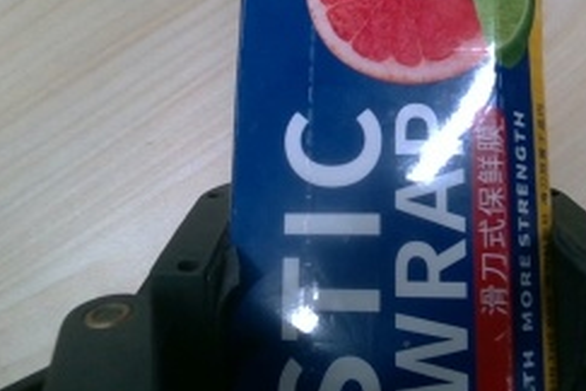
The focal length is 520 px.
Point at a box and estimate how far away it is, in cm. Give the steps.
Position in the image: (389, 336)
Edge pixels: (235, 185), (548, 185)
Apparent size = 548 - 235 = 313 px
True size ≈ 4.2 cm
Depth = focal length × true size / apparent size = 520 × 4.2 / 313 = 7.0 cm
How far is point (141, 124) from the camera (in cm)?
19.5
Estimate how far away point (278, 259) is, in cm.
6.8
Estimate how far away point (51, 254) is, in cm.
18.9
